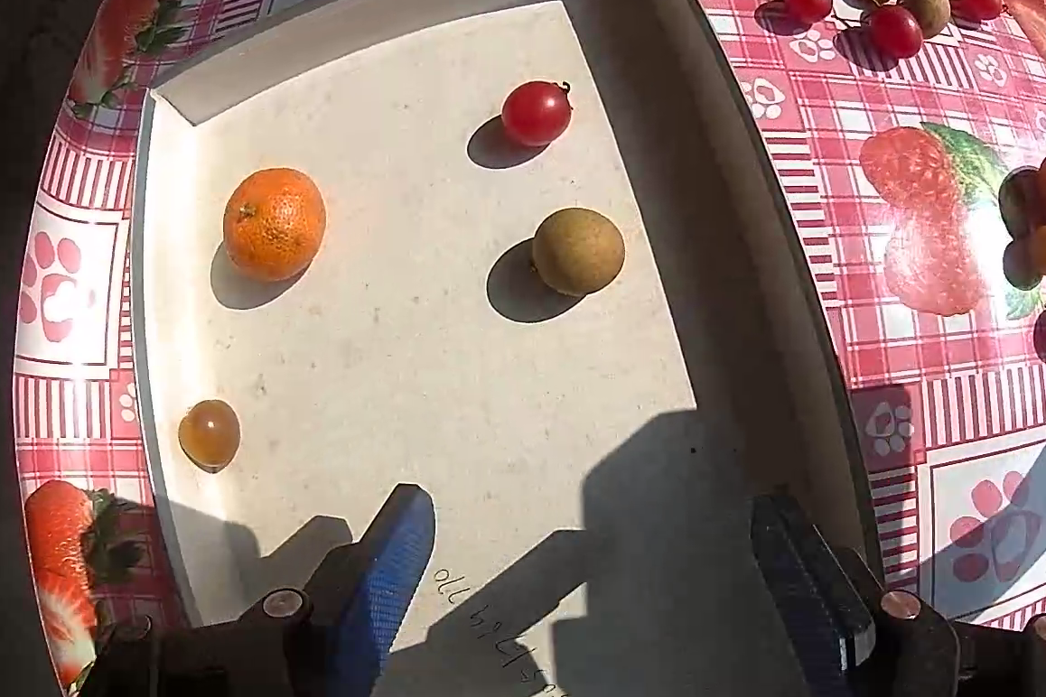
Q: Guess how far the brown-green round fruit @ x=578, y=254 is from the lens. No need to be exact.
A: 15 centimeters
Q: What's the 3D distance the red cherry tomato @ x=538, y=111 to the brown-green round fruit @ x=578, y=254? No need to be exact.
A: 5 centimeters
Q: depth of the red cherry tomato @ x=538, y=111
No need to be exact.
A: 16 centimeters
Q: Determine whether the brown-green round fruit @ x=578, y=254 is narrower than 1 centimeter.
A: no
